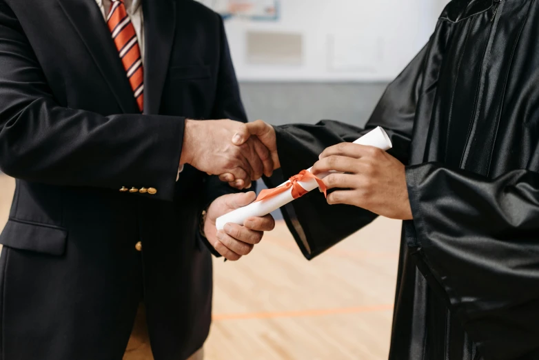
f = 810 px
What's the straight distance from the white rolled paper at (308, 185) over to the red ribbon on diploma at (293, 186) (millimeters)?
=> approx 21 millimeters
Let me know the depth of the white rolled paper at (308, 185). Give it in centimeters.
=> Around 114.3 centimeters.
